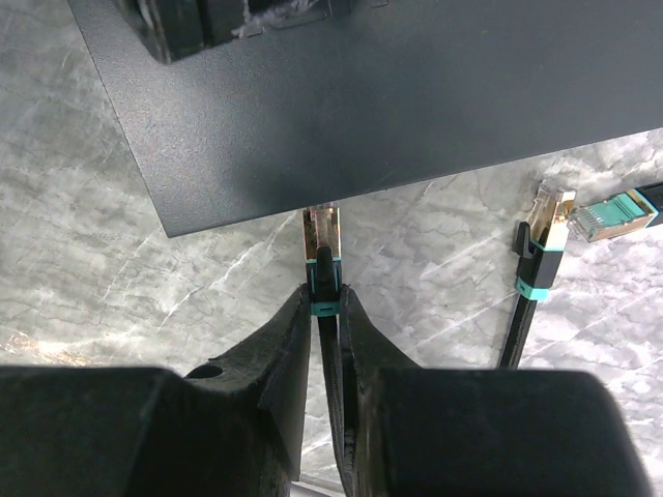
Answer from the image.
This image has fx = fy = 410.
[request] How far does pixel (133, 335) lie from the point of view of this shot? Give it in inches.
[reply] About 6.2 inches
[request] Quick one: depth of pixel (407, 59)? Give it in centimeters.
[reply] About 10.1 centimeters
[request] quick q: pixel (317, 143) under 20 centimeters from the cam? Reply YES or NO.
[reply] YES
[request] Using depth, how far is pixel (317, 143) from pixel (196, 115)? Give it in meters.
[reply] About 0.031 meters
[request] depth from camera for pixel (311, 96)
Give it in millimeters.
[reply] About 103 millimeters
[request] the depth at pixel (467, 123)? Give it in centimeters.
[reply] About 11.0 centimeters
